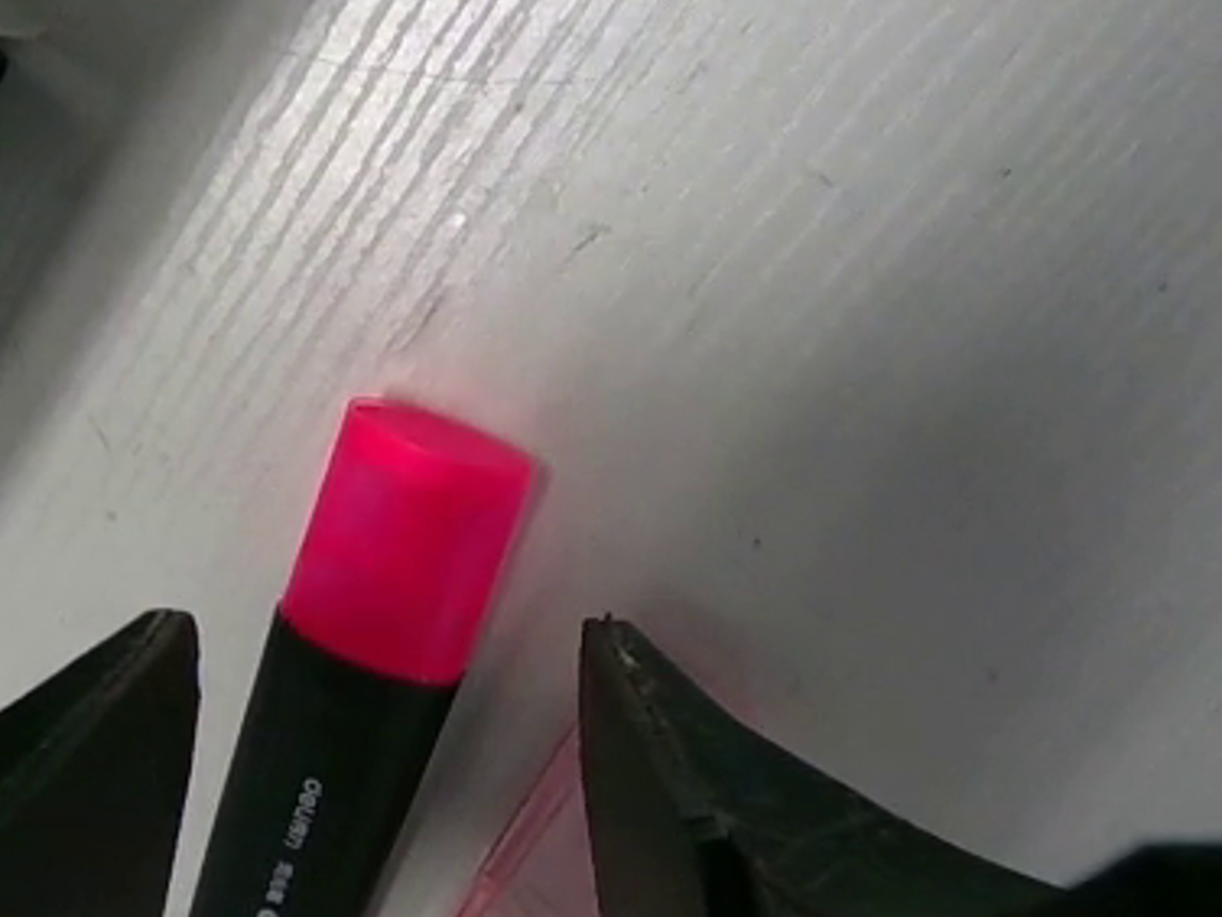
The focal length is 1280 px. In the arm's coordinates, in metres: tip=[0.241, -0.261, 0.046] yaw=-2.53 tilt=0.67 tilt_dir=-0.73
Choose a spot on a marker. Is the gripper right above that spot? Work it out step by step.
Marker: pixel (375, 629)
Spot straight below the gripper: (412, 599)
Error right in the image ≈ -0.005 m
Error up in the image ≈ -0.004 m
Image right, in the arm's axes = (cos(yaw), sin(yaw)) = (cos(-2.53), sin(-2.53)) = (-0.819, -0.574)
Image up, in the arm's axes = (-sin(yaw), cos(yaw)) = (0.574, -0.819)
Move = error right * image right + error up * image up = -0.005 * (-0.819, -0.574) + (-0.004) * (0.574, -0.819) = (0.002, 0.006) m
Goal = tip + move = (0.241, -0.261) + (0.002, 0.006) = (0.243, -0.255) m
Distance to move = sqrt(0.002^2 + 0.006^2) = 0.006 m
Lined up (within 0.02 m)? 0.006 < 0.02, so yes
